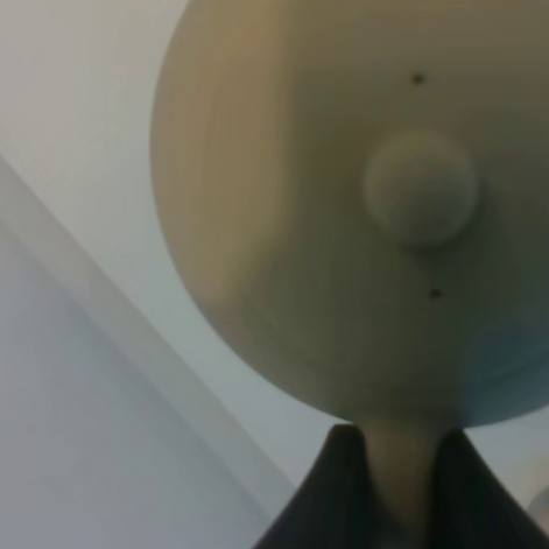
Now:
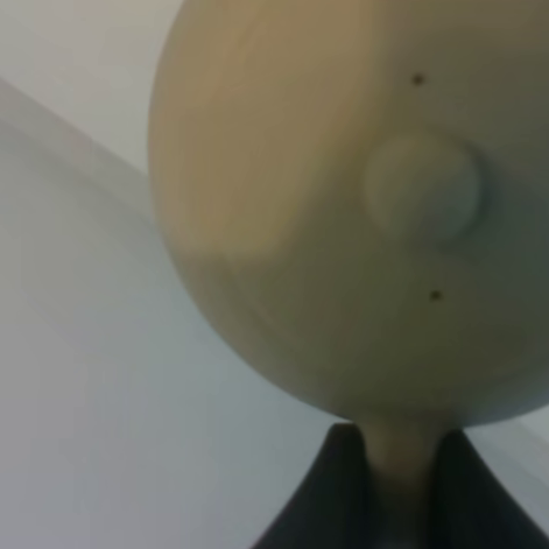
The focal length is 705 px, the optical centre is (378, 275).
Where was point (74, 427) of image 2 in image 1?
out of view
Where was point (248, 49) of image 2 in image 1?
out of view
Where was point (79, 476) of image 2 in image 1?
out of view
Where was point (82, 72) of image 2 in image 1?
out of view
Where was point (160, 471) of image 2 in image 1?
out of view
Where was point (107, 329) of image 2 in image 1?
out of view
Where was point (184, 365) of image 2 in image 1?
out of view
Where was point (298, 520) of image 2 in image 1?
on the gripper
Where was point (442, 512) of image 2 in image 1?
on the gripper
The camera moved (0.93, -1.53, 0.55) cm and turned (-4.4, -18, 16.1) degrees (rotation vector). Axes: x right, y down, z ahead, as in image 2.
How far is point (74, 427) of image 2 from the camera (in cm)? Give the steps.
Same point in image 1: out of view, so can't triangulate
Depth ≈ 34.9 cm
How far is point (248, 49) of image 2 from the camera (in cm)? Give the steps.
Same point in image 1: out of view, so can't triangulate
Depth ≈ 10.4 cm
